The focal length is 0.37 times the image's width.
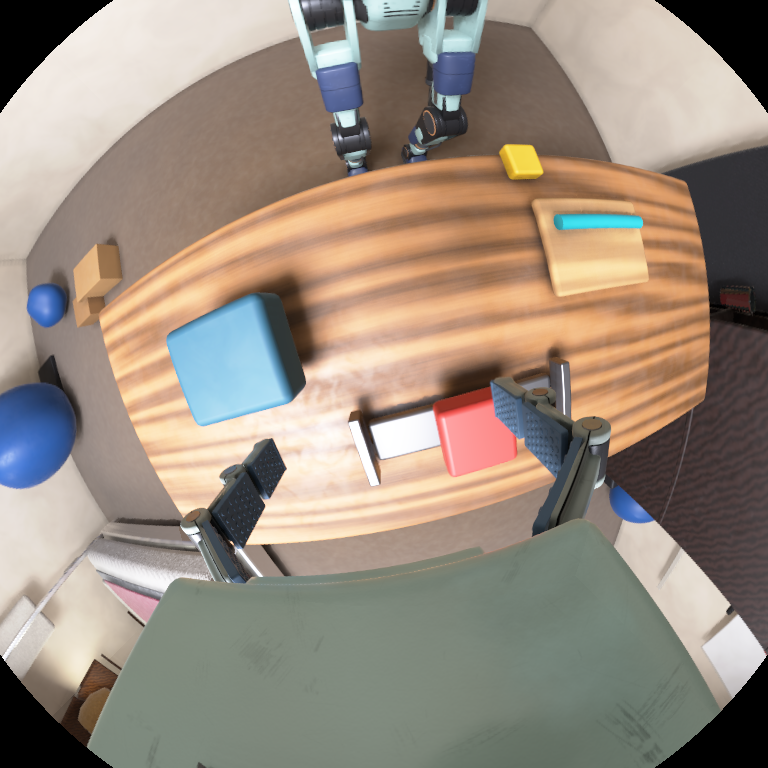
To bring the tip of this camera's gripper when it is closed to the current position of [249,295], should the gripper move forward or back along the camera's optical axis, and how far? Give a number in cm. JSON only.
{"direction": "forward", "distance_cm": 7.7}

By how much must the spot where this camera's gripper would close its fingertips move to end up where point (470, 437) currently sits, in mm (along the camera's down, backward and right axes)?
(32, -134, 97)

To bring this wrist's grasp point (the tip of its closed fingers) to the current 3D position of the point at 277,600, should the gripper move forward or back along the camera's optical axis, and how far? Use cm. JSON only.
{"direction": "back", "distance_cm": 13.1}

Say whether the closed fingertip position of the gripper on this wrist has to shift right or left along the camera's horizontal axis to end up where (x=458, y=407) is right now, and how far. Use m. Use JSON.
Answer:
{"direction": "right", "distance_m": 0.081}

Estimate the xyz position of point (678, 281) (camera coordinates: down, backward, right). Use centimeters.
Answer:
(-20.5, -31.6, 58.9)

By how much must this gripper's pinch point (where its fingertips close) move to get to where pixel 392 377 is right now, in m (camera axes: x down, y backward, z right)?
(-0.036, -0.203, 0.012)

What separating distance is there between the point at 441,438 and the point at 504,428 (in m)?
0.074

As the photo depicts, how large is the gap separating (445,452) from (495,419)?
68 millimetres

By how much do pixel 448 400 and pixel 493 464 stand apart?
0.316 feet

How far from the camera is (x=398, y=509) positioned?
43.3cm

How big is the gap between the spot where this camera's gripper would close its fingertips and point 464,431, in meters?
0.161

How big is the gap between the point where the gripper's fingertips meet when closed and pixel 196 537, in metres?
0.118

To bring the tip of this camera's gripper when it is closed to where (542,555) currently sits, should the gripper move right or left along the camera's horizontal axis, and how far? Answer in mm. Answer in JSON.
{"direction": "right", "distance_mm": 26}

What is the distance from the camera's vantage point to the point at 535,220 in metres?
0.309

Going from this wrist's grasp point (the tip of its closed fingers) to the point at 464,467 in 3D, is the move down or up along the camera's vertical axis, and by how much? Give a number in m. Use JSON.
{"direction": "down", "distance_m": 0.071}

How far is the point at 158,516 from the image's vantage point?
147.5 cm

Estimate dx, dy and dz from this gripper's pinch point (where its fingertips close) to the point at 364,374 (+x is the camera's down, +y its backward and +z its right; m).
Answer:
(-0.040, -0.202, -0.025)

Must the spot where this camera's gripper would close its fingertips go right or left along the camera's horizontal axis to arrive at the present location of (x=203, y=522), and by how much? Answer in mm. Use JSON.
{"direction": "left", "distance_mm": 75}

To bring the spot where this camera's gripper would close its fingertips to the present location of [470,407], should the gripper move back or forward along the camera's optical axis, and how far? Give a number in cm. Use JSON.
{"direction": "forward", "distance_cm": 12.6}

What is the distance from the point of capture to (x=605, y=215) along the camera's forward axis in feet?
0.850
